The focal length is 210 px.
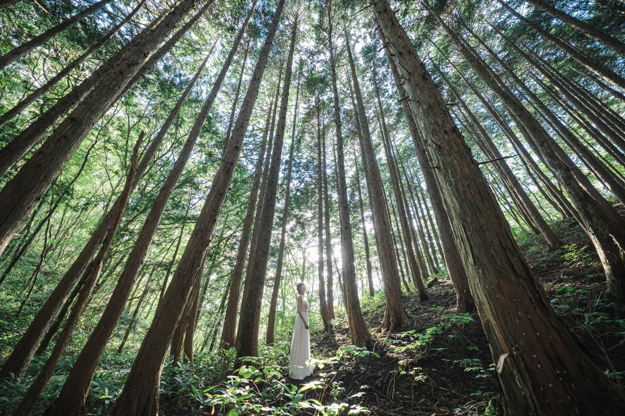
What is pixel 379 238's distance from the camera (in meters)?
5.78

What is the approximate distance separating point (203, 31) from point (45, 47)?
16.0ft

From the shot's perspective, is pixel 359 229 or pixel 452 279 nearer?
pixel 452 279

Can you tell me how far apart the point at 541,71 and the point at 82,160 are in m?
22.5

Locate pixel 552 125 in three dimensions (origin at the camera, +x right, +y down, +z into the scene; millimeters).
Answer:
(12084, -4144, 10352)

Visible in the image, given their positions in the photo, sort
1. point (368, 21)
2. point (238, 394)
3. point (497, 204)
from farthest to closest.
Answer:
point (368, 21), point (238, 394), point (497, 204)

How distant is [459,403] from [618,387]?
70.7 inches

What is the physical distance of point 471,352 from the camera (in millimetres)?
3377

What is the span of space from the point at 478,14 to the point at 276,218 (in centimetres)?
1417

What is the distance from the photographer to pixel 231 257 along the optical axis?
898 cm

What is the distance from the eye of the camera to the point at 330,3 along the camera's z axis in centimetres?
931

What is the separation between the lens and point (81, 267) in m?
4.61

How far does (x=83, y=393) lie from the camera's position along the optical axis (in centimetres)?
265

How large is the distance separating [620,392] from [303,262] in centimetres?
1888

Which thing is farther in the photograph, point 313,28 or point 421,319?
point 313,28

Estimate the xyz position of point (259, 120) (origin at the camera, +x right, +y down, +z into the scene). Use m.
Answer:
(-2.86, -4.73, 11.12)

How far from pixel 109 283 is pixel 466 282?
17.8m

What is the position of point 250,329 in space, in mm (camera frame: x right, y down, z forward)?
(-1461, 2860, 4836)

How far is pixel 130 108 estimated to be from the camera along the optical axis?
8.03m

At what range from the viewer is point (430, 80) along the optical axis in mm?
3008

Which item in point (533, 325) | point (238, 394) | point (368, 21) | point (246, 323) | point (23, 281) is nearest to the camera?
point (533, 325)

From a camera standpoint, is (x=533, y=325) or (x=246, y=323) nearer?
(x=533, y=325)

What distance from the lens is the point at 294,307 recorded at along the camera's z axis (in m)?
19.2
